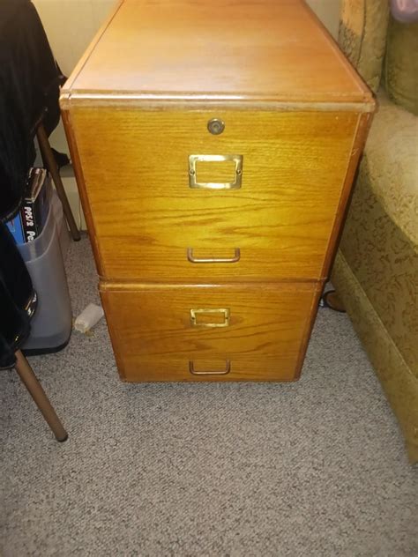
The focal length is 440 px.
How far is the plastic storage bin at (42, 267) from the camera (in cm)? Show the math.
Edges: (51, 200), (58, 351)
Actual size ≈ 34.0 cm
Size in pixels = √((58 − 51)² + (351 − 200)²) = 151 px
Distance = focal length × actual size / size in pixels = 440 × 34.0 / 151 = 99.1 cm
